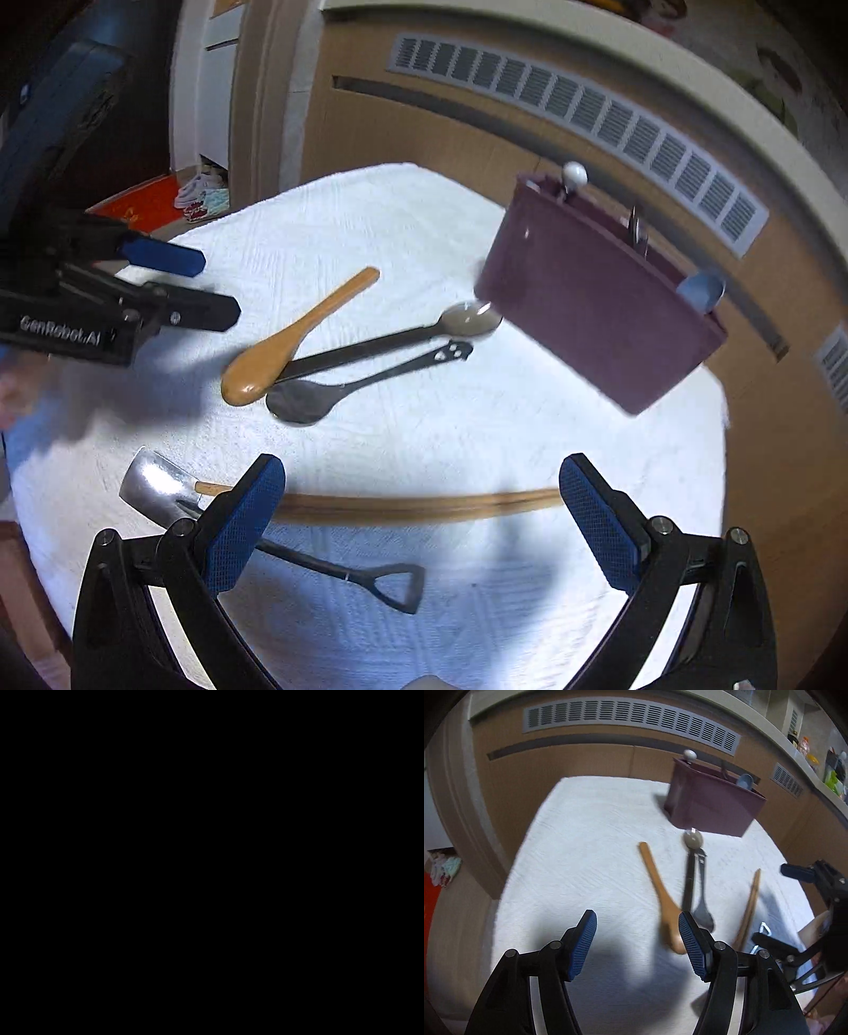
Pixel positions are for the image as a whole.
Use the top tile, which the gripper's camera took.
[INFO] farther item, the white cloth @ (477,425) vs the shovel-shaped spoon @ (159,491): The white cloth
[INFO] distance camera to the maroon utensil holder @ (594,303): 19.8 centimetres
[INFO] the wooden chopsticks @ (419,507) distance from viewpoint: 14.7 centimetres
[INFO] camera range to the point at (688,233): 27.6 centimetres
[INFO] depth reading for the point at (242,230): 24.6 centimetres
